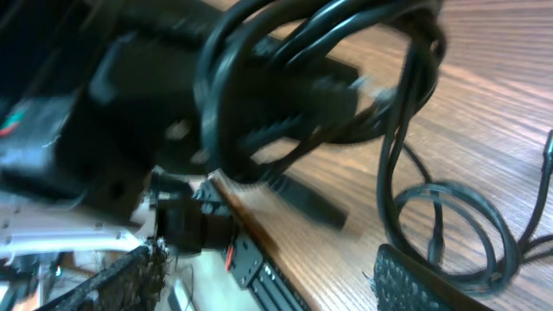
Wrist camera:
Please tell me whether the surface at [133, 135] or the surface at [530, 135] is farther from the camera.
the surface at [530, 135]
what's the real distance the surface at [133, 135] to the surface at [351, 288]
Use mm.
351 mm
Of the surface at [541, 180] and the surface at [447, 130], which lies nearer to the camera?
the surface at [541, 180]
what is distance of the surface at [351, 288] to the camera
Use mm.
356 mm
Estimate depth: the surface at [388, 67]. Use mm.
403 mm
